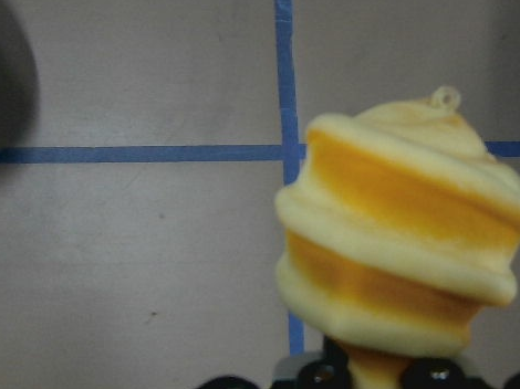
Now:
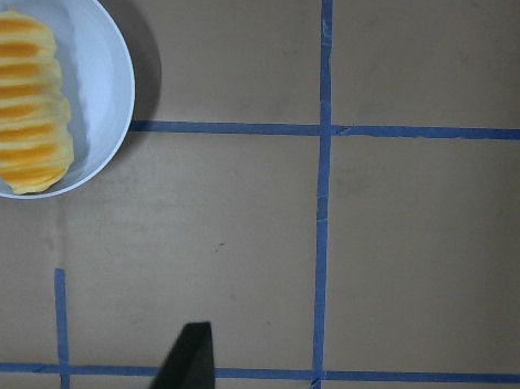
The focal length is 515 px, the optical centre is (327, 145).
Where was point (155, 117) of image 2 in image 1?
[33, 142]
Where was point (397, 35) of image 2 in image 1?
[396, 2]
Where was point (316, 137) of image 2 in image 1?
[278, 163]
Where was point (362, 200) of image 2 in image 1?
hidden
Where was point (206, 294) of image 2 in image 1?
[137, 379]
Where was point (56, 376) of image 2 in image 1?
out of view
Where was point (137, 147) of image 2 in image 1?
[11, 186]
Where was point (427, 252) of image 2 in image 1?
hidden
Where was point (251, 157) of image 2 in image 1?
[182, 195]
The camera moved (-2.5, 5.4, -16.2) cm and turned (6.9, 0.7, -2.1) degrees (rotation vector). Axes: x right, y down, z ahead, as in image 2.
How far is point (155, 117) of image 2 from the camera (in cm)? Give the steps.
Same point in image 1: (33, 142)
Lens distortion: small
With the camera's turn undone = (33, 142) rotated by (-6.9, -0.7, 2.1) degrees = (22, 193)
Parallax in x = 22 - 155 = -133 px
Pixels from centre = 22 - 327 = -305 px
Depth = (focal length * move right - pixels from centre * move ahead) / parallax = (515 * (-2.5) - (-305) * (-16.2)) / (-133) = (-1287.5 - 4941) / (-133) = -6228.5 / (-133) = 46.8 cm
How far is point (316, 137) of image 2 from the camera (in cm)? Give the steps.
Same point in image 1: (278, 163)
Lens distortion: small
With the camera's turn undone = (278, 163) rotated by (-6.9, -0.7, 2.1) degrees = (269, 224)
Parallax in y = 224 - 137 = 87 px
Pixels from centre = 224 - 145 = 79 px
Depth = (focal length * move down - pixels from centre * move ahead) / parallax = (515 * 5.4 - 79 * (-16.2)) / 87 = (2781 - (-1279.8)) / 87 = 4060.8 / 87 = 46.7 cm
